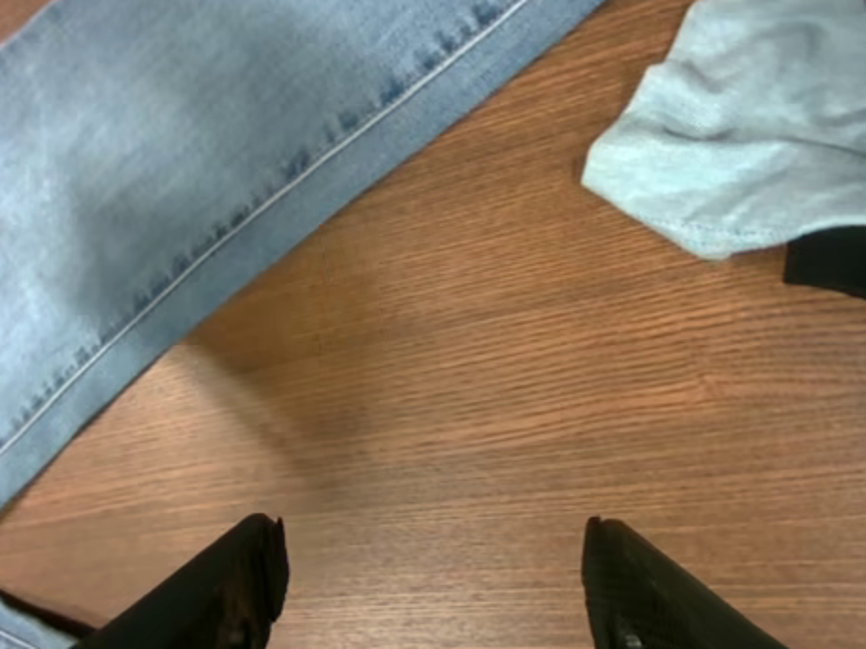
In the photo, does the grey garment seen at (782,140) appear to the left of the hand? Nope
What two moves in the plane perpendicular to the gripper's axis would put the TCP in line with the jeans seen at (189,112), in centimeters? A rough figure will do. 11 cm left; 4 cm up
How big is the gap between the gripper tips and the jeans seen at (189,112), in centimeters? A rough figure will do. Approx. 25 cm
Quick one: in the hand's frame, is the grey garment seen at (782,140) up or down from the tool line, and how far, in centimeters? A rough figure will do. 4 cm up
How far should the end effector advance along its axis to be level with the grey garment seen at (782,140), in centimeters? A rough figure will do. Approx. 13 cm
